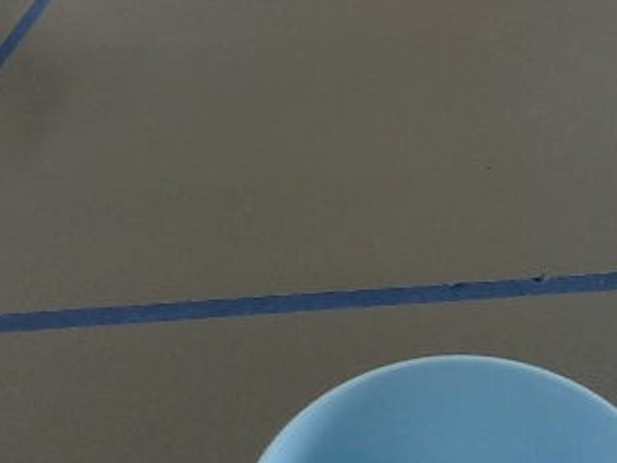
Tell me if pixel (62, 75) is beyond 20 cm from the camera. yes
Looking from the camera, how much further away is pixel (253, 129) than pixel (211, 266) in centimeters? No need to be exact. 8 cm
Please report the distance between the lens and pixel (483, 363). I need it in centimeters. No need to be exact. 19 cm
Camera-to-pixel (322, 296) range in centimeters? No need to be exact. 34 cm
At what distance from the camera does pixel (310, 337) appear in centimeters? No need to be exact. 32 cm
